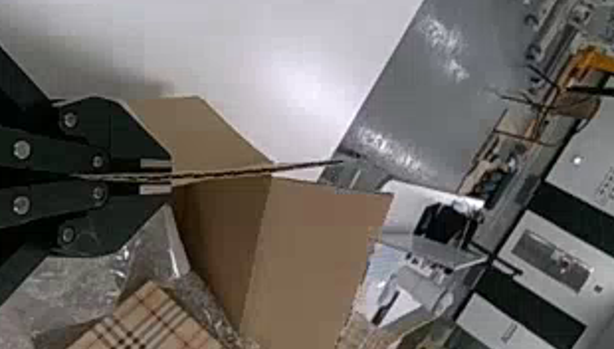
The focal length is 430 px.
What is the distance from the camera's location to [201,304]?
0.310 metres

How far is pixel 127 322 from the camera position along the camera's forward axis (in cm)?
28.4

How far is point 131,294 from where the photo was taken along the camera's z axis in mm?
296

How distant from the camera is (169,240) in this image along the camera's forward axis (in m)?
0.293

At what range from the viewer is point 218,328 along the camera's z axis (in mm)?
309

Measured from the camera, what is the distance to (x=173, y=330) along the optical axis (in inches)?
11.44

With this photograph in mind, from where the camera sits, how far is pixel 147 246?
0.287 metres
